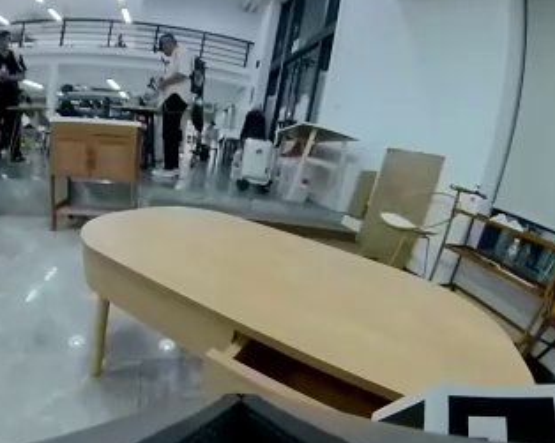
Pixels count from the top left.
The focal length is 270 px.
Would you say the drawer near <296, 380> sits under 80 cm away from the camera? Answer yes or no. yes
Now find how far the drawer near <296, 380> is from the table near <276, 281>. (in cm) It's about 17.1 cm.
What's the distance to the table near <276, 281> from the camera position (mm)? Roughly 461 mm from the viewpoint.
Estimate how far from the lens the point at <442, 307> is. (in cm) Close to 51.6 cm.
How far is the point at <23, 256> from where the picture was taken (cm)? Estimated at 106.8 cm.
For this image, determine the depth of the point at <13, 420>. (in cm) Close to 34.1 cm.
